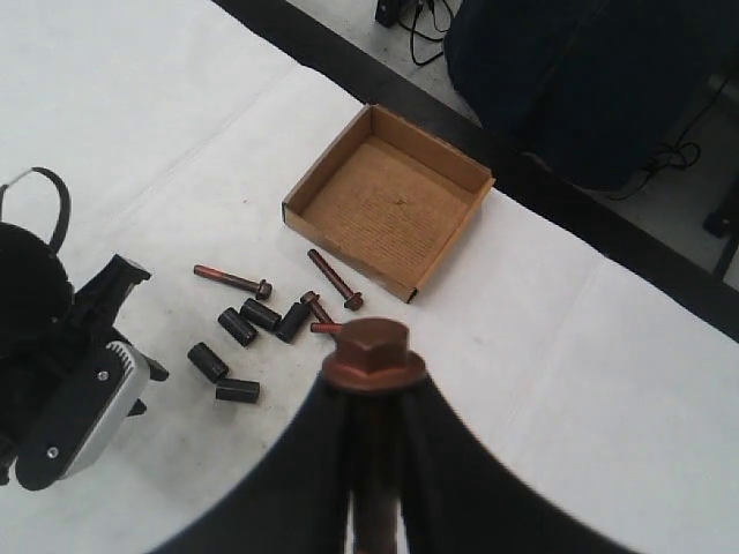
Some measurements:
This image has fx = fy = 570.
Query: In this picture, how far from the camera is the held bolt at <370, 350>, in centimetres? A rough figure will do.
Result: 10
Query: depth from camera for point <555, 494>
Report lengths in centimetres. A rough figure will do.
Result: 48
Query: I need to know: is point <432, 215> over 150 centimeters from the camera? Write 1 for yes and 0 for no.
Result: 0
Query: Guess how far point <304, 428> is from the lens. Report lengths in centimetres. A rough figure will do.
Result: 9
Query: distance from point <94, 121> to the held bolt at <370, 350>, in centimetres? A rough figure will do.
Result: 58
